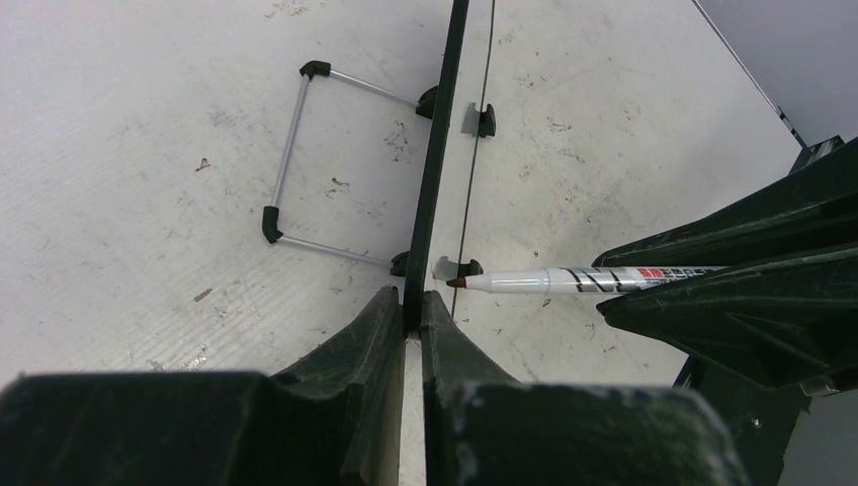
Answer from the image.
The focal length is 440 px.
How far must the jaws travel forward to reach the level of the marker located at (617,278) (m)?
0.009m

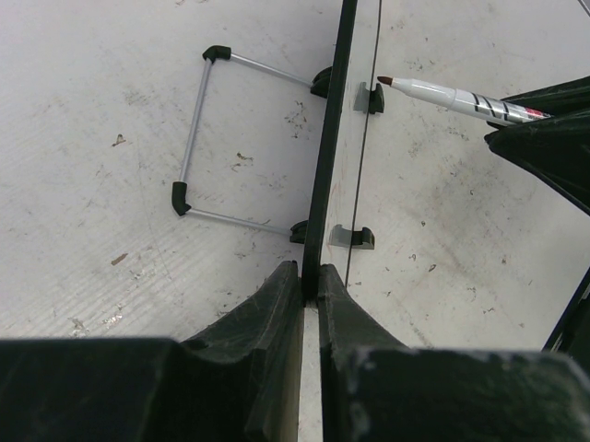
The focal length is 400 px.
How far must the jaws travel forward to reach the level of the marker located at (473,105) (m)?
0.076m

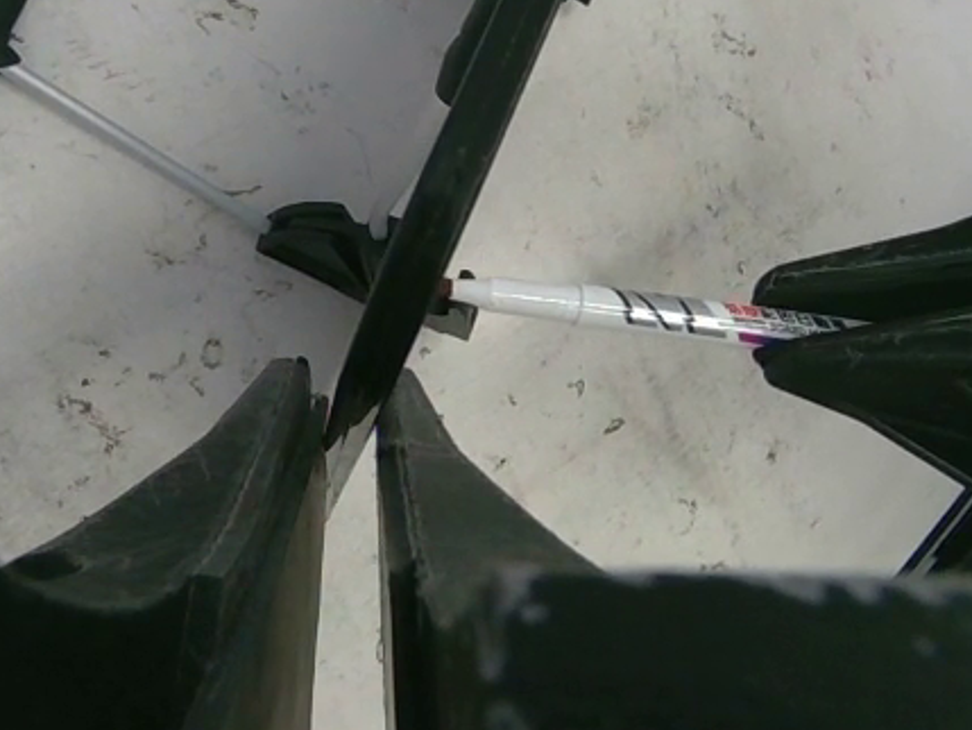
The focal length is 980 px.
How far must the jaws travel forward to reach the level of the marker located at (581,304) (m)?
0.053m

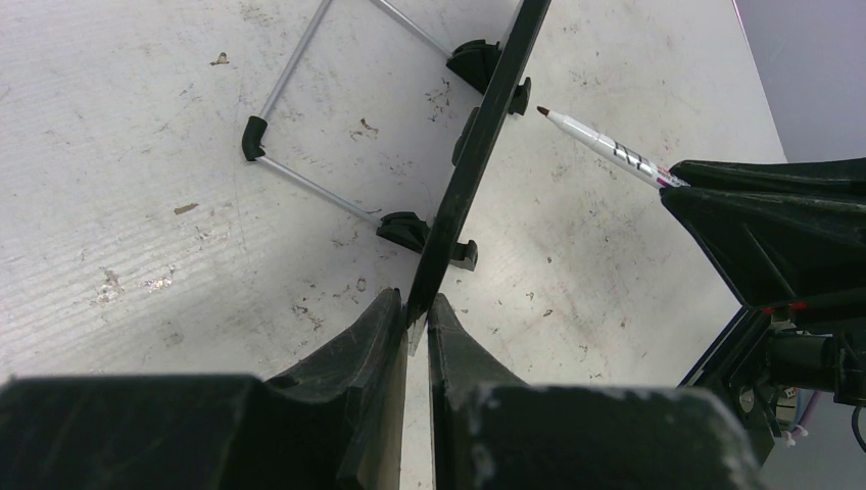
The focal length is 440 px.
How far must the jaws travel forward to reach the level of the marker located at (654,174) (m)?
0.097m

